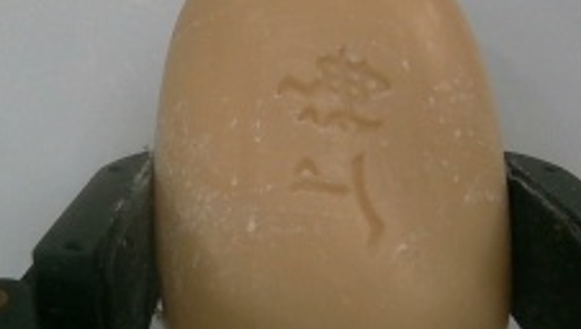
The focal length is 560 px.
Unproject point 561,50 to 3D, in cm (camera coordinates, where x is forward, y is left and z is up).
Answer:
(14.7, -7.1, 3.0)

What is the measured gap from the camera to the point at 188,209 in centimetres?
8.2

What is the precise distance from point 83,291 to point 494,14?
12.7cm

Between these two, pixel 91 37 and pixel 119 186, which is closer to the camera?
pixel 119 186

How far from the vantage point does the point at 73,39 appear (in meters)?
0.14

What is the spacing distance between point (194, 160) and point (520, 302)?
0.179 ft

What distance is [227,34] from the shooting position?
0.09m

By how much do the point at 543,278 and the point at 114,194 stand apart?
63 millimetres

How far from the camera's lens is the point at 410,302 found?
77 mm

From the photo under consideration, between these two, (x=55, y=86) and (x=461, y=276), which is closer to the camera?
(x=461, y=276)

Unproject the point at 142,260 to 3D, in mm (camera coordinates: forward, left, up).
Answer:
(82, 22, -14)

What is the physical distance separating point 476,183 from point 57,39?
0.11 metres

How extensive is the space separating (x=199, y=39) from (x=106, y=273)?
1.64 inches

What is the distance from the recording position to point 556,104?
0.464ft

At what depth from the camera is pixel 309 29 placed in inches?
3.45

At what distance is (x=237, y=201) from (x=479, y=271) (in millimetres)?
37

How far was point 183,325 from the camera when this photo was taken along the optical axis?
8.3 centimetres

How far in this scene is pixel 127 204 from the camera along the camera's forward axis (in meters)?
0.08

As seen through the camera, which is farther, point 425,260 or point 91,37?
point 91,37

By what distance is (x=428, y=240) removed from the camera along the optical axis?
0.08m

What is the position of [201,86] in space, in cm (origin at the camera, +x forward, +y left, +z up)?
(8.7, 1.4, 1.2)
